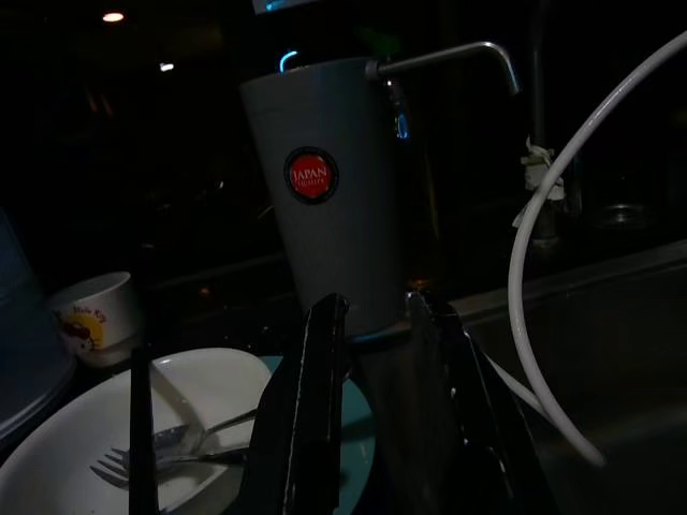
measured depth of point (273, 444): 6.7 centimetres
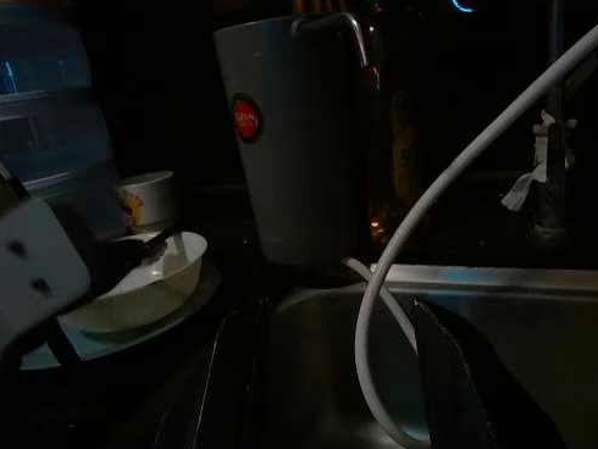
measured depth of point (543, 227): 49.0 centimetres
